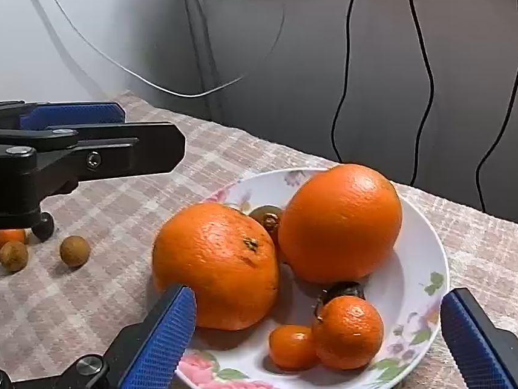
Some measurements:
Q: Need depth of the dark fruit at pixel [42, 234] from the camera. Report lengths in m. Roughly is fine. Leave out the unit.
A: 0.28
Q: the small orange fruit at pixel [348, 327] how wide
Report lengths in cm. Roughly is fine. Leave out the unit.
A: 3
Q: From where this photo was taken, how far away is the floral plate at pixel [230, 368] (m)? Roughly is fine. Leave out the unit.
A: 0.18
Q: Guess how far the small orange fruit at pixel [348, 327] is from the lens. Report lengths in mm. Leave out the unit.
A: 163
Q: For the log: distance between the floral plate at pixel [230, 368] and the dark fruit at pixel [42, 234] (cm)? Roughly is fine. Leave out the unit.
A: 24
